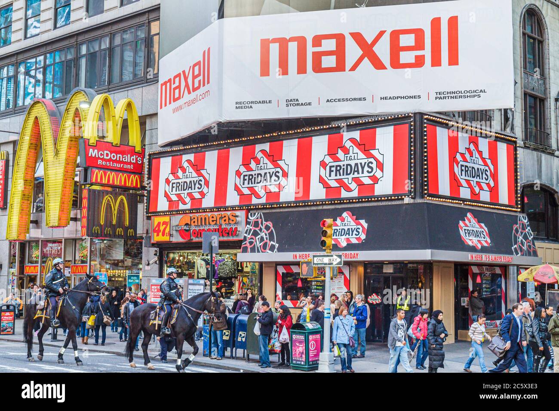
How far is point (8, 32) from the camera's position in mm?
41844

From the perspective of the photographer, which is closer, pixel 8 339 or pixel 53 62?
pixel 8 339

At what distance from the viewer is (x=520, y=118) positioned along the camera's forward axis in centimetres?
2912

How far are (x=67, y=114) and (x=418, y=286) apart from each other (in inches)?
767

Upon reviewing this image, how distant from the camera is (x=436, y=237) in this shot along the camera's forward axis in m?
21.7

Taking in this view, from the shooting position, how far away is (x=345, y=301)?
71.3 ft

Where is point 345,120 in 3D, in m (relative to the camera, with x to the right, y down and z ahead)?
(2.49, -3.23, 25.91)

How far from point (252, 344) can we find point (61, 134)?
18477 millimetres

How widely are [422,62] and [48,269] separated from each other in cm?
2288

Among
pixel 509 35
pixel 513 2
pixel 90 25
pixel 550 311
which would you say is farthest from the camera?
pixel 90 25

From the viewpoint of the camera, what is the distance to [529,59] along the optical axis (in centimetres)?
3041

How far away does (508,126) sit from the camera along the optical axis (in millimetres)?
27797

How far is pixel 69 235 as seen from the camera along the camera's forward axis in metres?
35.3

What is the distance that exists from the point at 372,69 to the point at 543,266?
30.2 ft

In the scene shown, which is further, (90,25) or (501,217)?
(90,25)

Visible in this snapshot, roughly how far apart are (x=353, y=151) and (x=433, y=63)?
14.1 feet

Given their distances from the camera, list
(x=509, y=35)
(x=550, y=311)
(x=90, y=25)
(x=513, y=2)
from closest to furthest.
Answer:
(x=550, y=311) < (x=509, y=35) < (x=513, y=2) < (x=90, y=25)

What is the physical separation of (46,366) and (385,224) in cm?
1137

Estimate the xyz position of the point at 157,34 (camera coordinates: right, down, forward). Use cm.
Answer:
(-580, -812, 3231)

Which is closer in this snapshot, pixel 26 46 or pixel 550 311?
pixel 550 311

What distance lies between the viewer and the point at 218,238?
83.1ft

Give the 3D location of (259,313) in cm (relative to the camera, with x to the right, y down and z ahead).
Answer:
(-55, 305, 1922)

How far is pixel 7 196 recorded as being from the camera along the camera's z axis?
40.4m
